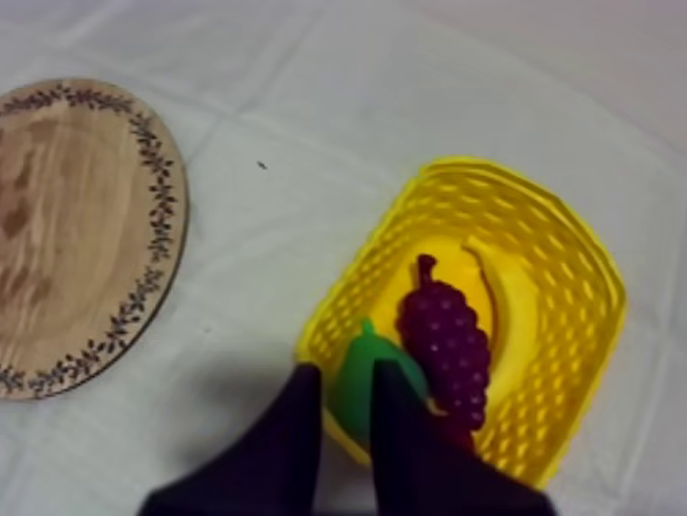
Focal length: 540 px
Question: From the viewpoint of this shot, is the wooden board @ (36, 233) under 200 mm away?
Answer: no

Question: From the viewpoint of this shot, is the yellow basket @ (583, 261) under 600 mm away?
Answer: yes

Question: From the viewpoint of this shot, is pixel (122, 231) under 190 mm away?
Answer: no

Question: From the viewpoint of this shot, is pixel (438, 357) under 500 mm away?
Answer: yes

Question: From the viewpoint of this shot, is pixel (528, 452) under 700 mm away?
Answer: yes

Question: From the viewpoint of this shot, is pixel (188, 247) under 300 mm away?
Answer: no

